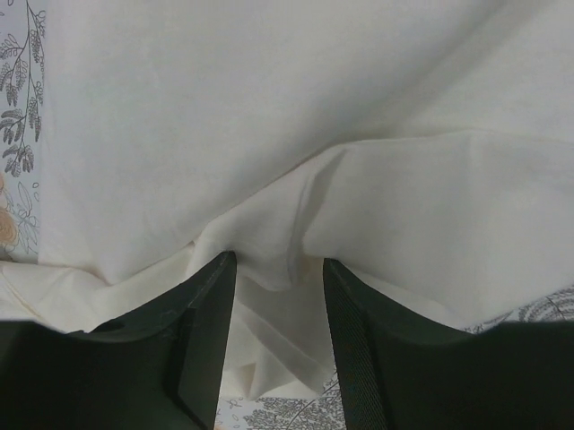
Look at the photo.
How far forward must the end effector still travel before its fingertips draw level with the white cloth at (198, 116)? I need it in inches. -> 0.9 in
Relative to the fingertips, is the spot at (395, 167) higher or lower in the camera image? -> higher
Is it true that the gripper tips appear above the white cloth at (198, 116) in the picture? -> no
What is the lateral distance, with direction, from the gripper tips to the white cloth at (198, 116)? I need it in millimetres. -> left by 27 mm
